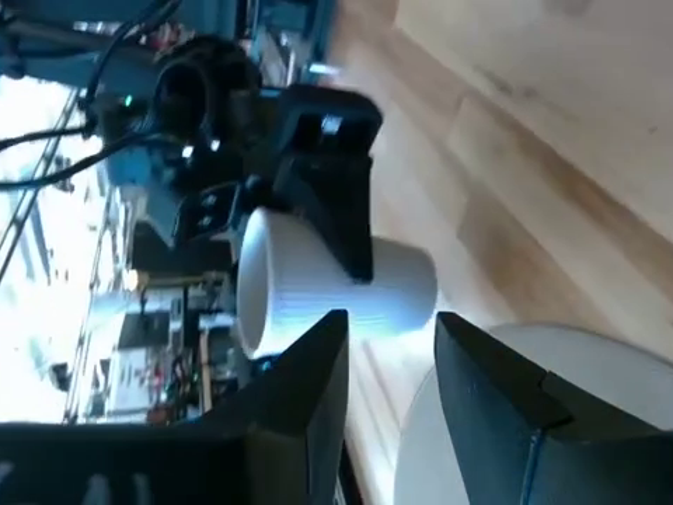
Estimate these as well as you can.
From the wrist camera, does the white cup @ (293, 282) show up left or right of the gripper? left
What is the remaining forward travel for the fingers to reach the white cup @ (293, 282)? approximately 12.1 cm
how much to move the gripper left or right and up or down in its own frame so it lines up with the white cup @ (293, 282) left by 4.4 cm, down by 3.8 cm
